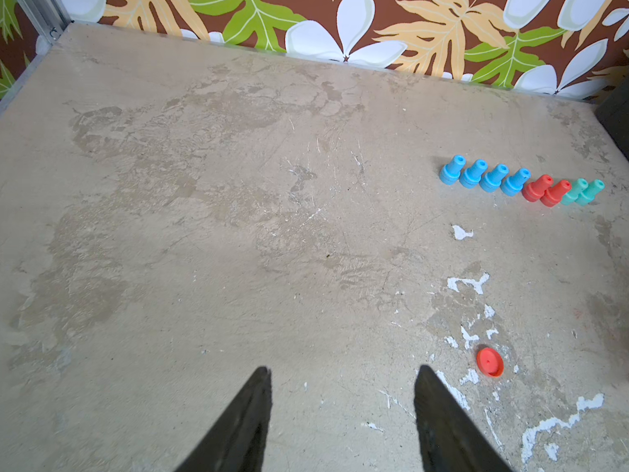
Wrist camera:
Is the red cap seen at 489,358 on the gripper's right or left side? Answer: Easy: right.
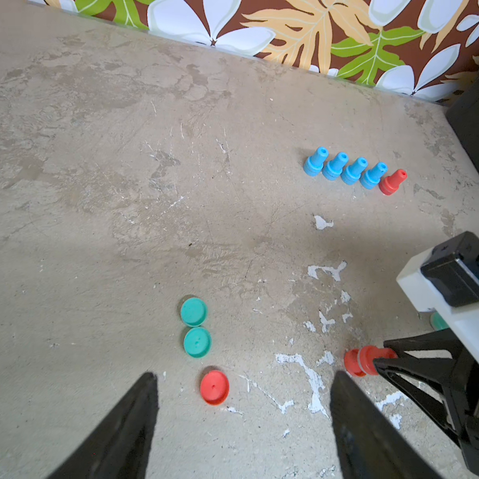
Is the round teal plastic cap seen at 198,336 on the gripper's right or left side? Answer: Easy: left.
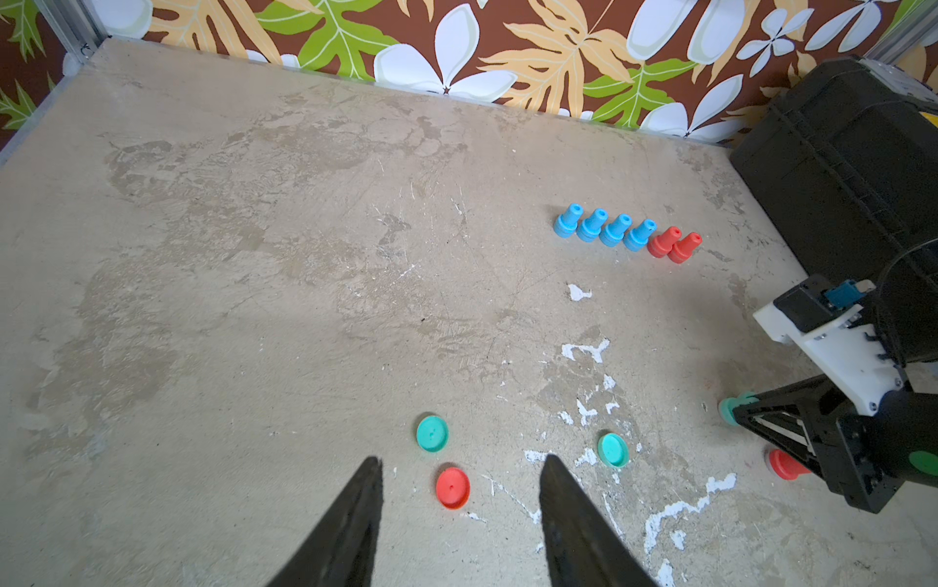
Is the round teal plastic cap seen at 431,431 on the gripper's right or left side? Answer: Easy: left.
